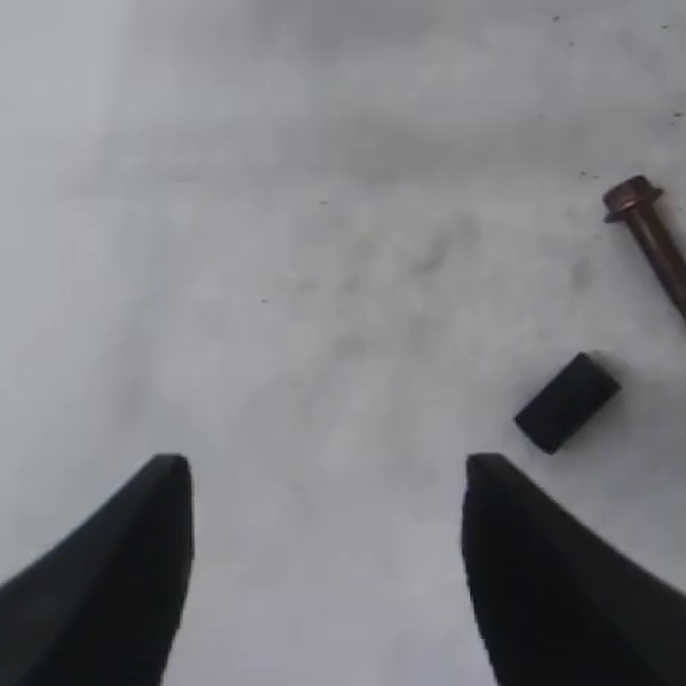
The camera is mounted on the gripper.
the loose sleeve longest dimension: 3.4cm
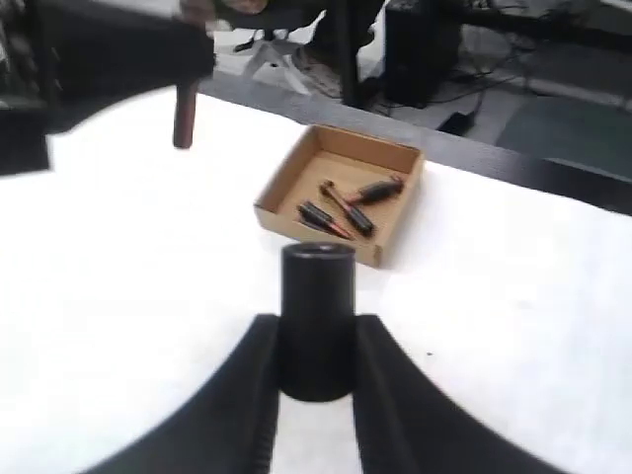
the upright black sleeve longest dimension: 3.6cm
